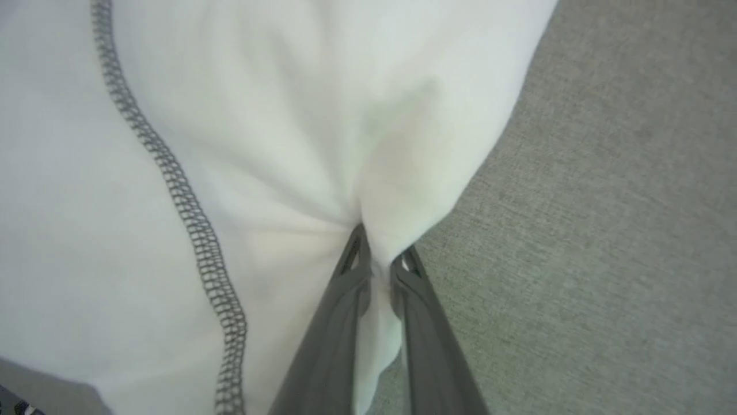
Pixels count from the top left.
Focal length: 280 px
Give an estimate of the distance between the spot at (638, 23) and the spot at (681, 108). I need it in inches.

The segment joining the spot at (638, 23) and the spot at (681, 108) has a length of 1.2 inches.

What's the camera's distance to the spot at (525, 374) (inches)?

The spot at (525, 374) has a depth from the camera of 3.4 inches.

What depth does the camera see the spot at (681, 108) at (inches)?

From where the picture was taken, the spot at (681, 108) is about 3.4 inches away.

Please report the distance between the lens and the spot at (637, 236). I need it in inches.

The image puts the spot at (637, 236) at a depth of 3.4 inches.

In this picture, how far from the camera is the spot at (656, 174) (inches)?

The camera is separated from the spot at (656, 174) by 3.4 inches.

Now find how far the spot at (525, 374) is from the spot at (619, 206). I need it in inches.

A string stretched from the spot at (619, 206) to the spot at (525, 374) would measure 2.4 inches.

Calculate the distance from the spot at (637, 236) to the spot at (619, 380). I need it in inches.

The real-world distance between the spot at (637, 236) and the spot at (619, 380) is approximately 1.8 inches.

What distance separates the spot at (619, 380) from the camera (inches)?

From where the picture was taken, the spot at (619, 380) is about 3.4 inches away.

